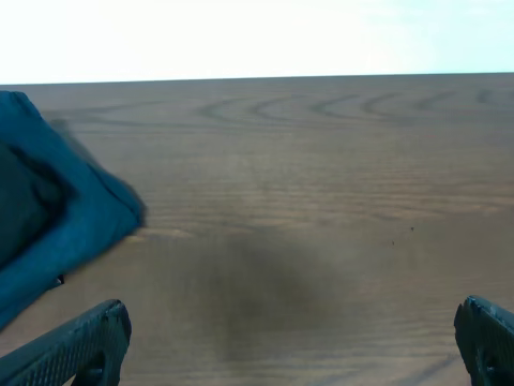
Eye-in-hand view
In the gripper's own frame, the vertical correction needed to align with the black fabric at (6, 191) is 6.4 centimetres down.
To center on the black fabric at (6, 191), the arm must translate left.
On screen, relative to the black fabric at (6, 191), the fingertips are lower.
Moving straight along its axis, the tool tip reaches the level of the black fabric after 21.0 centimetres.
